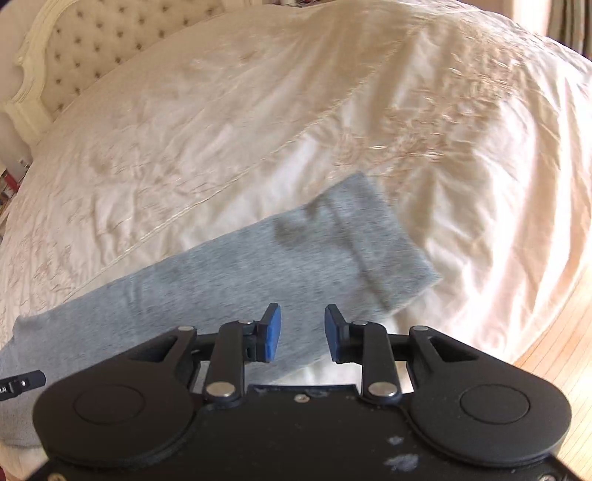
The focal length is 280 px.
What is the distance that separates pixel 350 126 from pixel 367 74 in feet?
0.339

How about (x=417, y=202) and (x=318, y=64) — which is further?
(x=318, y=64)

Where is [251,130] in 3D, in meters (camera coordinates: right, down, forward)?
(-0.083, -0.180, 0.399)

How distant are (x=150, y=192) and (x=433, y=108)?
1.349 ft

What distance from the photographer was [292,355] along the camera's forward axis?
21.1 centimetres

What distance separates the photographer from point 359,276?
0.232 meters

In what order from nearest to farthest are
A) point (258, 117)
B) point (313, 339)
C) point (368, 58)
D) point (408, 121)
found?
point (313, 339), point (408, 121), point (368, 58), point (258, 117)

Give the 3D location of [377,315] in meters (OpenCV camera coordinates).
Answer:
(0.059, 0.056, 0.213)

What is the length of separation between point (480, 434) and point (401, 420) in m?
0.018

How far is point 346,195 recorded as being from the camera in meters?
0.277

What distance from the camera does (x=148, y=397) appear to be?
0.048m

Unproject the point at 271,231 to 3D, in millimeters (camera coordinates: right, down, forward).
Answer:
(-33, -15, 278)

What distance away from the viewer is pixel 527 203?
0.218 meters

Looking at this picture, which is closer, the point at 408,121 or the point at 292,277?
the point at 292,277

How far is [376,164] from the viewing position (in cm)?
28.8

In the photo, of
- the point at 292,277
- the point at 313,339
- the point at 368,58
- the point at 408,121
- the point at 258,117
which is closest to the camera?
the point at 313,339

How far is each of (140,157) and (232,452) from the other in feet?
1.842

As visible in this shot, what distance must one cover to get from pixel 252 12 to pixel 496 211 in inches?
60.44

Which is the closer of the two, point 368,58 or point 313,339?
point 313,339

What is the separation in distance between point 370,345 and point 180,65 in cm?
114.1

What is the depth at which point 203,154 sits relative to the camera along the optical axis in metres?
0.396

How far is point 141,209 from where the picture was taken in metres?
0.359

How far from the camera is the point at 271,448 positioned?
0.133ft
